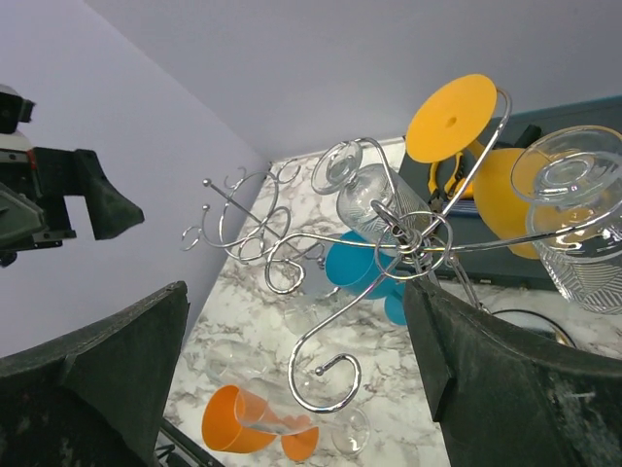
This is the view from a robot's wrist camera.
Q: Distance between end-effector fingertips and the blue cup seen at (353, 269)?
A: About 0.417 meters.
